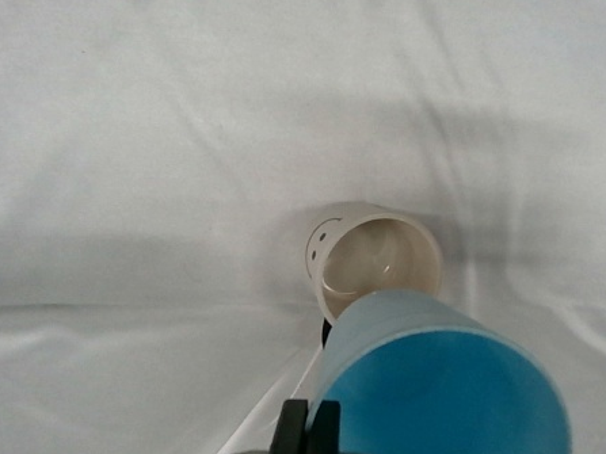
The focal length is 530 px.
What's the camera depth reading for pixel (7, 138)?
38 cm
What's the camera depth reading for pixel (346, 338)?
18 cm
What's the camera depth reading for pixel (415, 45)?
43 cm
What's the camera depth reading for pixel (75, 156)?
39 cm
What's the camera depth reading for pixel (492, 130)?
45 cm
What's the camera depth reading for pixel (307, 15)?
41 cm
